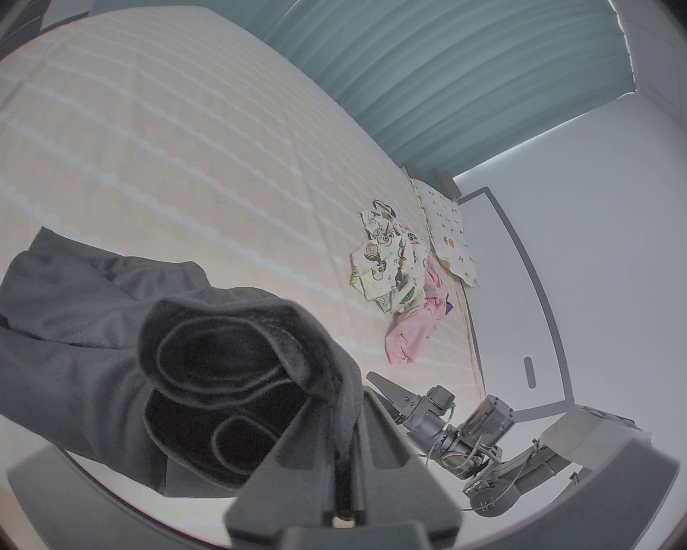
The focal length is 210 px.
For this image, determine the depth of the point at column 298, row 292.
Roughly 11.8 in.
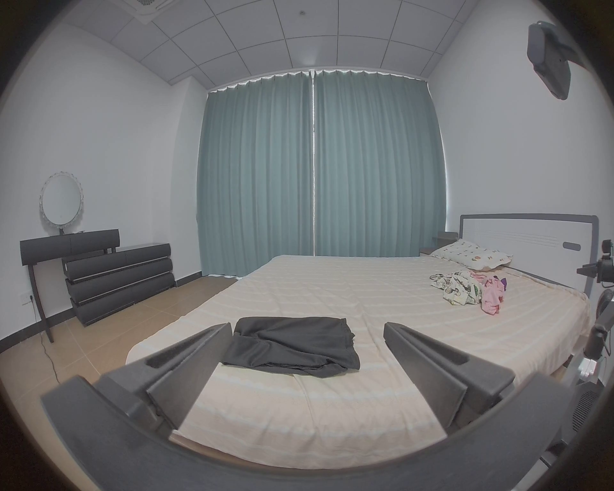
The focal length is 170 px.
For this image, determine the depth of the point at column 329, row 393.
Roughly 9.7 in.
